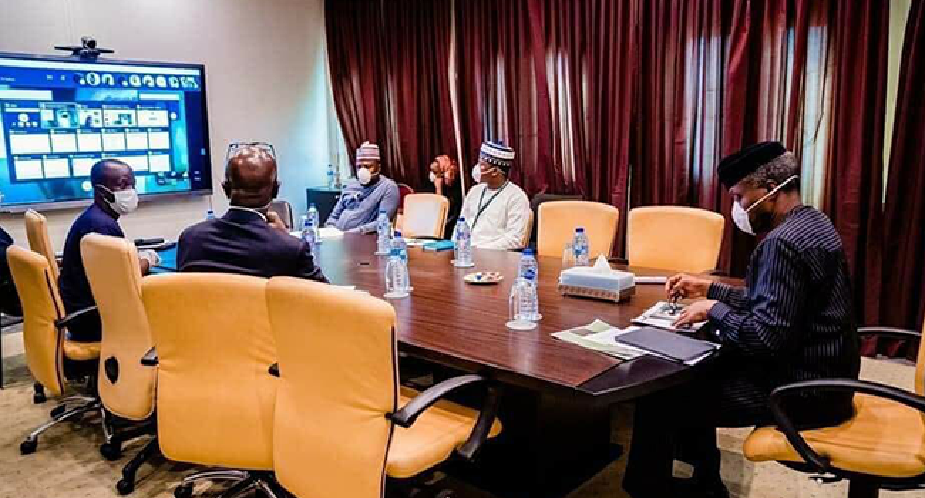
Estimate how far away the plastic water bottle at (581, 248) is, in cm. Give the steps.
Opposite edges: (578, 226), (582, 266)
True size: about 17.8 cm
Apparent size = sqrt((582 - 578)^2 + (266 - 226)^2) = 40 px
Focal length: about 670 px
Distance = focal length * true size / apparent size = 670 * 17.8 / 40 = 298.1 cm
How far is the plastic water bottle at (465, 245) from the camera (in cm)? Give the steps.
Opposite edges: (463, 216), (464, 268)
True size: about 24.1 cm
Apparent size = sqrt((464 - 463)^2 + (268 - 216)^2) = 52 px
Distance = focal length * true size / apparent size = 670 * 24.1 / 52 = 310.5 cm
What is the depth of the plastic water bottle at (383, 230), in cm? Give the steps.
Opposite edges: (384, 210), (383, 255)
True size: about 23.2 cm
Apparent size = sqrt((384 - 383)^2 + (255 - 210)^2) = 45 px
Distance = focal length * true size / apparent size = 670 * 23.2 / 45 = 345.4 cm
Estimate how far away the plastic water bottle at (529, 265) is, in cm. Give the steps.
Opposite edges: (530, 247), (527, 278)
True size: about 11.5 cm
Apparent size = sqrt((530 - 527)^2 + (278 - 247)^2) = 31 px
Distance = focal length * true size / apparent size = 670 * 11.5 / 31 = 248.5 cm
